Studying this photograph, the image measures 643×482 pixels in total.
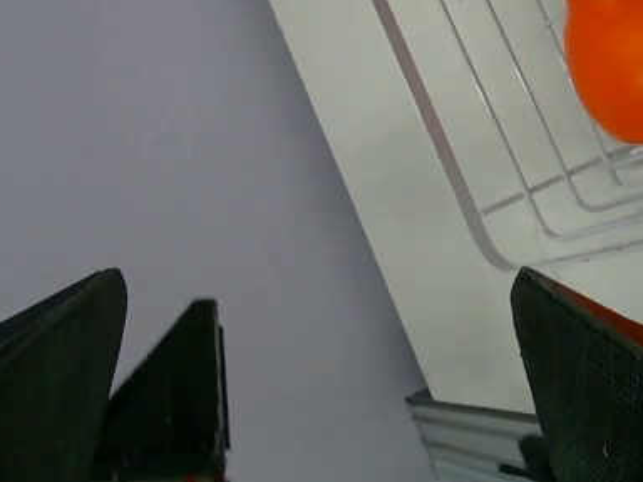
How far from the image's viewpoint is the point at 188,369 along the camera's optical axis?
1.071 feet

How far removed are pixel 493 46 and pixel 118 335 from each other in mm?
379

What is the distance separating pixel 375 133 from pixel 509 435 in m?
0.300

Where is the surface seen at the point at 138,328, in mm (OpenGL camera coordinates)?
(-185, -88, -670)

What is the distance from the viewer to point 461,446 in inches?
26.95

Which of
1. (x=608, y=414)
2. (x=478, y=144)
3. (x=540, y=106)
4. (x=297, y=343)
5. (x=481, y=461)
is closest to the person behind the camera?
(x=608, y=414)

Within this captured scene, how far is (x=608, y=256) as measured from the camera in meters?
0.424

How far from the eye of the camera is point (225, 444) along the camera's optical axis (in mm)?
326

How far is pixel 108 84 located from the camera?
27.25 inches

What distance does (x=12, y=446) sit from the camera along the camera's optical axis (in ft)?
0.310

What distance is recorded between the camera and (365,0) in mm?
561

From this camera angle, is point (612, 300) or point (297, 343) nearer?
point (612, 300)

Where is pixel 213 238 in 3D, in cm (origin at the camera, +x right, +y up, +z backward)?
(-11.6, 0.3, -71.1)

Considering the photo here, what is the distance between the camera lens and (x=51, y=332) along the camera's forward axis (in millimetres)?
113

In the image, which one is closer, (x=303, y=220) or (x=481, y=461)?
(x=481, y=461)

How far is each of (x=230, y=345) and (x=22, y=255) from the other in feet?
0.740

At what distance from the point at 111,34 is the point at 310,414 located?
465mm

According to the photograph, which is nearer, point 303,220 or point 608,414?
point 608,414

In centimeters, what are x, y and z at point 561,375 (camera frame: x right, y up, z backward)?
(4.4, -2.4, -12.1)

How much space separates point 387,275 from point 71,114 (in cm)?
37.1

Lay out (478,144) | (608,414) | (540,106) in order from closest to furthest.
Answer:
(608,414) → (540,106) → (478,144)

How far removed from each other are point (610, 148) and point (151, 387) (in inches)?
11.54

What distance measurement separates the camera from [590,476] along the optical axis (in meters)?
0.109
